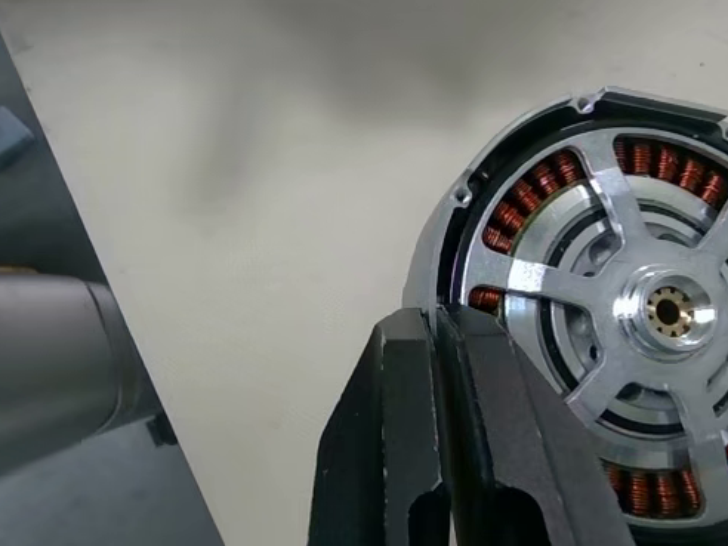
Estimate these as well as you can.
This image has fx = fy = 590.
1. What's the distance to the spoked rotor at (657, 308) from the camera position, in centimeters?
10.1 centimeters.
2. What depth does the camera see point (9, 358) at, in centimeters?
24.4 centimeters.
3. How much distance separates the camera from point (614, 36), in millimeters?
162 millimeters.
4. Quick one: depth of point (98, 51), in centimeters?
15.7 centimeters.
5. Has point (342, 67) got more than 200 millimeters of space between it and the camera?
No.
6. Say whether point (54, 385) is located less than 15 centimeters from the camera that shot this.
No.
